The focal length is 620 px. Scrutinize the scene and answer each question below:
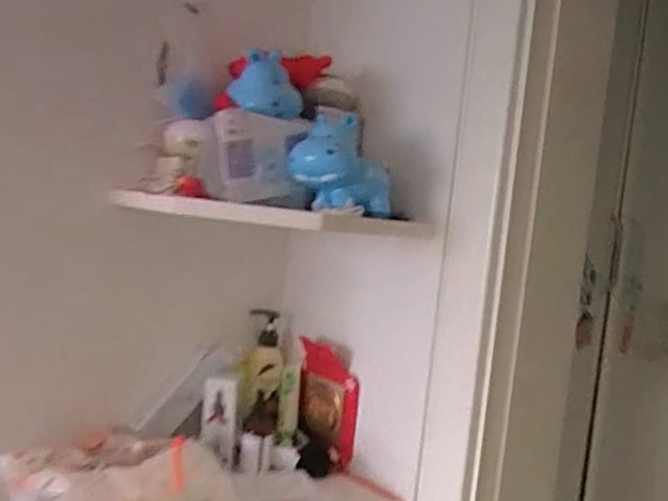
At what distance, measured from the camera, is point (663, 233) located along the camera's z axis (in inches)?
69.40

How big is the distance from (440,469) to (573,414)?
2.479 ft

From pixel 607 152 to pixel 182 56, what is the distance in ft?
2.868

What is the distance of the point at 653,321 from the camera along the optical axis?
1.781 metres

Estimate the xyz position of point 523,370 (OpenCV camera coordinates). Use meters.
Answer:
(0.257, 0.163, 0.839)

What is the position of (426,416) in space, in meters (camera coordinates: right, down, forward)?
(0.122, 0.220, 0.823)

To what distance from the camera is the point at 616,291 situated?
4.504 ft

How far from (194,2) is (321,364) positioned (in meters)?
0.543

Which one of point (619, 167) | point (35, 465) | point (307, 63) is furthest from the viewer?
point (619, 167)

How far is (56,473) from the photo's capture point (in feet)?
2.345

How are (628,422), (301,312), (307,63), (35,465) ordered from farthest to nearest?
(628,422)
(301,312)
(307,63)
(35,465)

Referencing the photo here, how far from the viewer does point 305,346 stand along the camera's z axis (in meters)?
0.945

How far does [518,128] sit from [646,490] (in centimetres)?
141.1

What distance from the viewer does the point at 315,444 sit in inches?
37.15

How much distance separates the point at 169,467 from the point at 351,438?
0.871 feet

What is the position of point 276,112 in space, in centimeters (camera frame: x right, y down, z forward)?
(-7.1, -17.0, 76.6)

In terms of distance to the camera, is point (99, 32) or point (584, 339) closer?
point (99, 32)

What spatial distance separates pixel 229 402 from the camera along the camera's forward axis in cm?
86.0

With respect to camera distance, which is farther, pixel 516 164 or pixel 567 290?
pixel 567 290

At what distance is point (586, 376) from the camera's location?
57.04 inches

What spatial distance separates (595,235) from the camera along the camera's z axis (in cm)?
131.4

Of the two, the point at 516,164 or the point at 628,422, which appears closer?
the point at 516,164

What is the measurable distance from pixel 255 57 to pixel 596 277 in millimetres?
933
